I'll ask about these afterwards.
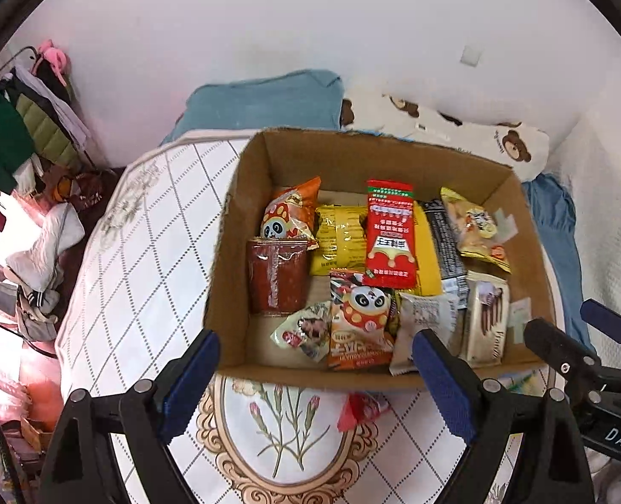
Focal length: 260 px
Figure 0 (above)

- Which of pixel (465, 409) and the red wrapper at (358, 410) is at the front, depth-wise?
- Pixel (465, 409) sits closer.
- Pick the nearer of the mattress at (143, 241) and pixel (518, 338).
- Pixel (518, 338), I think.
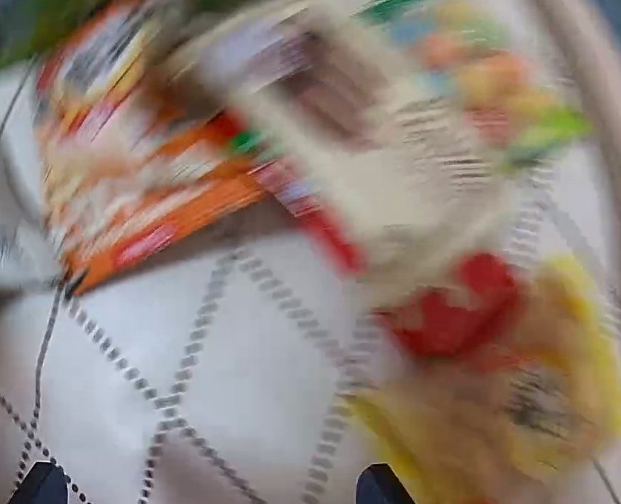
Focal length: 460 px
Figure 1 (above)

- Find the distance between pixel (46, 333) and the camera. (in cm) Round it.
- Looks like 13 centimetres.
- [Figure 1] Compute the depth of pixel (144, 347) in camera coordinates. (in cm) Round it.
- It's roughly 13 centimetres from the lens.
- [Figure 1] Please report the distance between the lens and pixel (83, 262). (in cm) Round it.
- 13 centimetres, roughly.
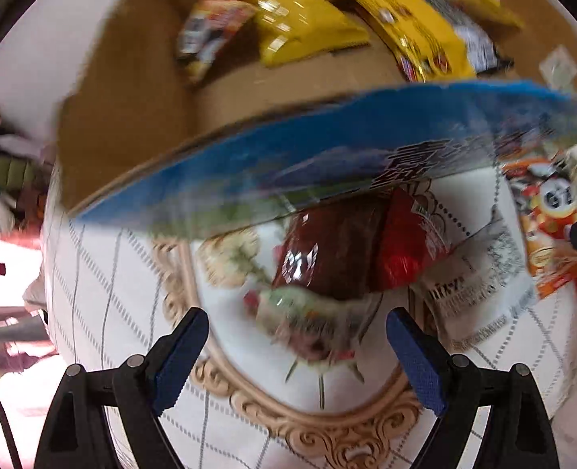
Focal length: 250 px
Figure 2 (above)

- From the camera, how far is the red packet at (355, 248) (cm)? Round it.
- Estimated at 14 centimetres.
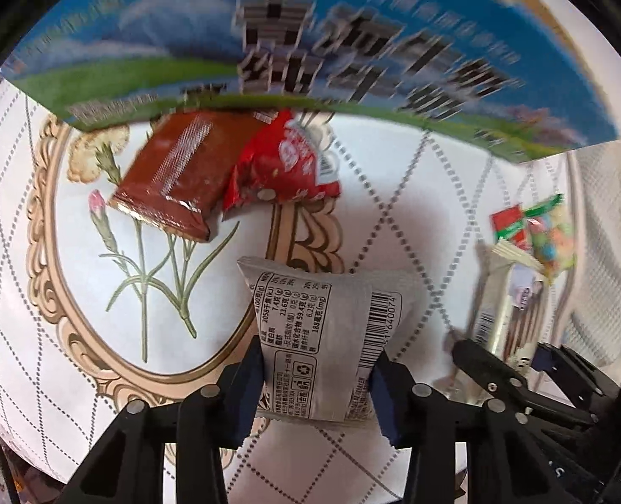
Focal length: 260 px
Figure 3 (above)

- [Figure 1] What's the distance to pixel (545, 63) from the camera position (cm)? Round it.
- I'd estimate 15 centimetres.
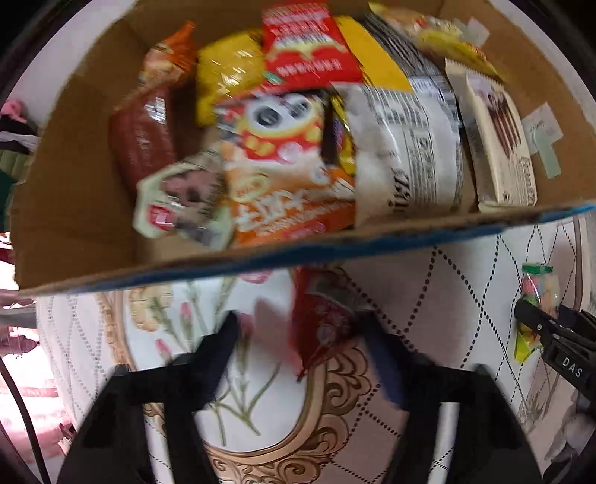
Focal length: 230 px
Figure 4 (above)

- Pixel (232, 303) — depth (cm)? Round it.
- I'd say 14 centimetres.
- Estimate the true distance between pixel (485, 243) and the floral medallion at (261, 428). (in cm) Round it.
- Straight line: 21 centimetres.
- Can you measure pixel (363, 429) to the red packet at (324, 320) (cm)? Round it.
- Roughly 10 centimetres in a straight line.
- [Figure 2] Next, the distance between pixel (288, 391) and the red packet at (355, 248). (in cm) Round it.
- Somewhere around 10 centimetres.
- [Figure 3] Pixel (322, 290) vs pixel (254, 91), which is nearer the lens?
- It looks like pixel (322, 290) is nearer.
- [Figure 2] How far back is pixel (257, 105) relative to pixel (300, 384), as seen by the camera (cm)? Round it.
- I'd say 3 centimetres.
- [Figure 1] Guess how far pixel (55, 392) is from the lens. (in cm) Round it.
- I'd say 13 centimetres.
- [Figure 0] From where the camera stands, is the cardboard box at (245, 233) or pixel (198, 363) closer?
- Pixel (198, 363) is closer.
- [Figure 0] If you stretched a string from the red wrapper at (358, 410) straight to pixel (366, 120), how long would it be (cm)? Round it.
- Straight line: 92 centimetres.
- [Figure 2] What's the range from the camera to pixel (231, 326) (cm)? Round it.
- Looks like 15 centimetres.
